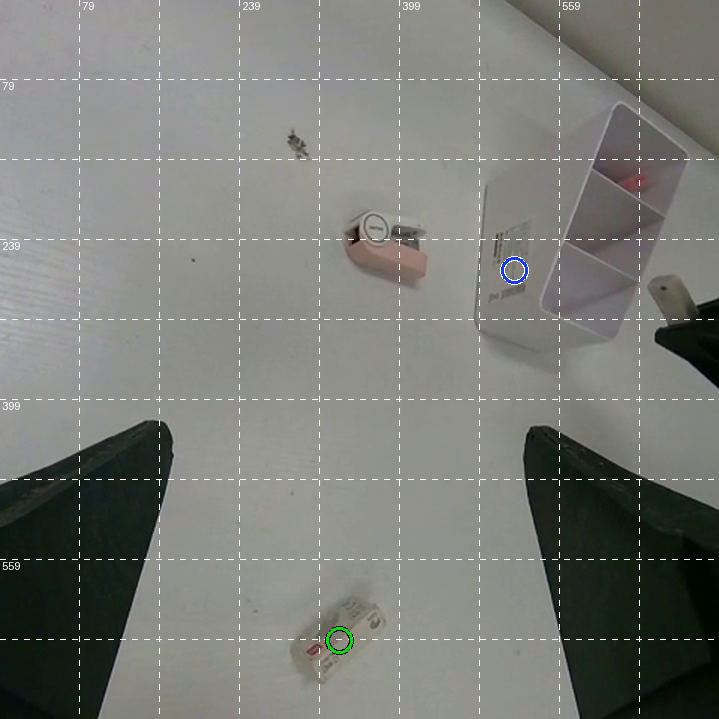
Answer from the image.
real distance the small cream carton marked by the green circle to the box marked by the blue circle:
29.5 cm
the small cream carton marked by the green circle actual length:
6.1 cm
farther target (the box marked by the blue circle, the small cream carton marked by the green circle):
the box
